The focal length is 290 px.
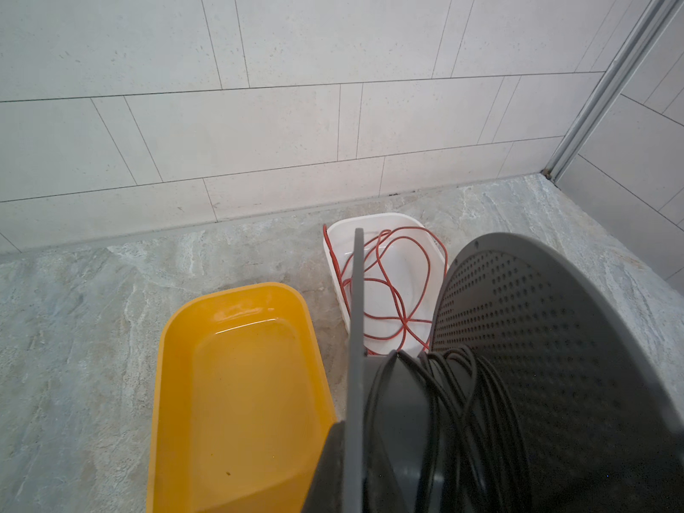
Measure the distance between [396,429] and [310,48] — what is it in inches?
18.06

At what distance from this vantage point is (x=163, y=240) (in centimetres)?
49.1

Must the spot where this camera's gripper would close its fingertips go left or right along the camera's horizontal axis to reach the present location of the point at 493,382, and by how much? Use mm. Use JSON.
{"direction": "right", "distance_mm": 59}

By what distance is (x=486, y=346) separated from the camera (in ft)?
0.405

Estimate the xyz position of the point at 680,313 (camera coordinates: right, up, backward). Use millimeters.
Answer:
(558, -88, -456)

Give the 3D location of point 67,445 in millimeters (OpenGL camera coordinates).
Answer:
(-293, -188, -299)

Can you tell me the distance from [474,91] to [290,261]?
439 mm

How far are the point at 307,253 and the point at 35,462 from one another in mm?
384

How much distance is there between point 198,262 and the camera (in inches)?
18.32

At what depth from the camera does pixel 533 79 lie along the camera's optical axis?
549 millimetres

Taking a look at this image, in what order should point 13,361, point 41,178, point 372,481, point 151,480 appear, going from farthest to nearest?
point 41,178 → point 13,361 → point 151,480 → point 372,481

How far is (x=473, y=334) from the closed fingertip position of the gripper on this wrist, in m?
0.079

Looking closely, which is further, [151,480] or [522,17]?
[522,17]

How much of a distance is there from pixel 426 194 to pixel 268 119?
0.341m

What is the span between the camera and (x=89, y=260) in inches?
17.97

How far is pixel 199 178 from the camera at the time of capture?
491 millimetres

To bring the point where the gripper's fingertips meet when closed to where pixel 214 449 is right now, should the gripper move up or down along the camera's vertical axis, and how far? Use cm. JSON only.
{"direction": "down", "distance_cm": 13.8}

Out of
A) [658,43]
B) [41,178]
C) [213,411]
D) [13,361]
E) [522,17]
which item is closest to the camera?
[213,411]

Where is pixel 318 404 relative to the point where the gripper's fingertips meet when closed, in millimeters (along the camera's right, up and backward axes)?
(-28, -104, -231)

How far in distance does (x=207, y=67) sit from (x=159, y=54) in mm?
53

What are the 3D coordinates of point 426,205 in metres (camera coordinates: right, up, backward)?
(0.174, 0.096, -0.590)

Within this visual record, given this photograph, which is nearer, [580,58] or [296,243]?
[296,243]

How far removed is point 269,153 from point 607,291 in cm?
61.6

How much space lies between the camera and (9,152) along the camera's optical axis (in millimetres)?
392

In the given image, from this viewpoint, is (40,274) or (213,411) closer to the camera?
(213,411)

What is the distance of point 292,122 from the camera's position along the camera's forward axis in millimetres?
475

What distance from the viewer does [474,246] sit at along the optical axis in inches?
5.53
